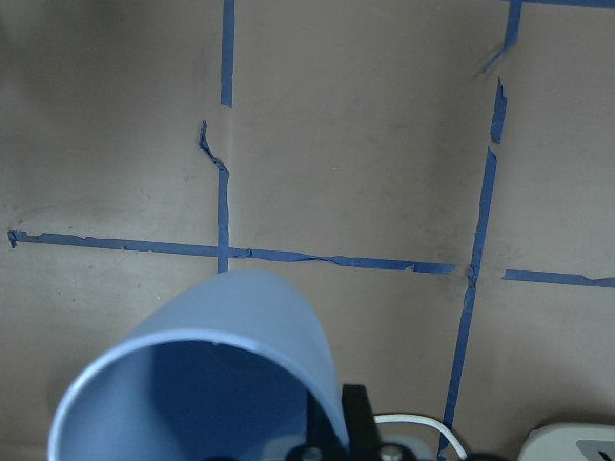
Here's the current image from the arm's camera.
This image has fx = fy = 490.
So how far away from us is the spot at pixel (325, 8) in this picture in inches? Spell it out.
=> Sixteen inches
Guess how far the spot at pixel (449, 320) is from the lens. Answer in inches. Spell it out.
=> Eighteen inches
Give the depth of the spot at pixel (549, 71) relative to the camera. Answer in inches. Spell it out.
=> Sixteen inches
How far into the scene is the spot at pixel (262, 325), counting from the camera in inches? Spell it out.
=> Six inches
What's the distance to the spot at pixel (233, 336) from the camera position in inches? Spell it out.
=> Five inches
